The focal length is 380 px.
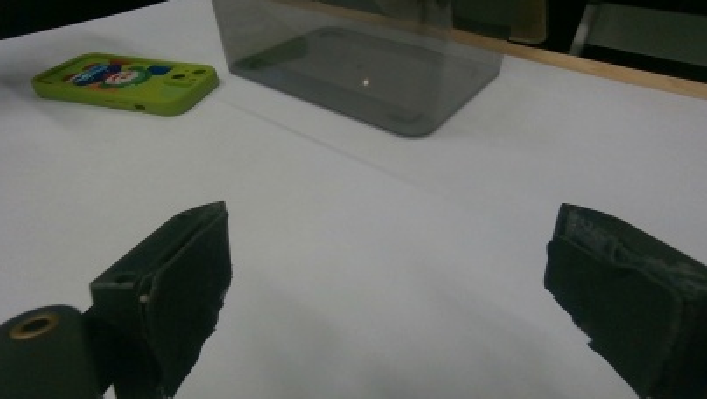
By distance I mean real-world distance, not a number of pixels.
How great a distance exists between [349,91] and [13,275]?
22.9cm

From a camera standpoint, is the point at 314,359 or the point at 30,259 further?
the point at 30,259

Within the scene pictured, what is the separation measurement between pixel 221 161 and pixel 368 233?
4.73 inches

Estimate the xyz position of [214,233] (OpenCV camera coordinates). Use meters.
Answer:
(-0.030, 0.007, 0.081)

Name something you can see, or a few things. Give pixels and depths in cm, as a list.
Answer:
- case [125, 81]: 33.3 cm

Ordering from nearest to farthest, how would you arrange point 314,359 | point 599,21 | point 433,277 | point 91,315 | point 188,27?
point 91,315
point 314,359
point 433,277
point 188,27
point 599,21

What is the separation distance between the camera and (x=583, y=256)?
0.262 feet

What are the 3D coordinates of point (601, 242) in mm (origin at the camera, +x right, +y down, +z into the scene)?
(50, 9, 77)

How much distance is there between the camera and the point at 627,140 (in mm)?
277

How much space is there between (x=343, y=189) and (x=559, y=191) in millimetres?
133

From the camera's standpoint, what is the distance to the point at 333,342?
0.163 metres

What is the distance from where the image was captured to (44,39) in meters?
0.450

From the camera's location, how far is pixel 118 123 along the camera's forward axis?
30.1 centimetres

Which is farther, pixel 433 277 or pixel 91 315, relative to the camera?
pixel 433 277

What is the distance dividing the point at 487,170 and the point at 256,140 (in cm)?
16.4

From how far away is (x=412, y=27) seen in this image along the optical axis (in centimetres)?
22.9

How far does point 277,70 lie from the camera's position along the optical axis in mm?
325

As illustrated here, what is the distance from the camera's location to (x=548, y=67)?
1.241 feet
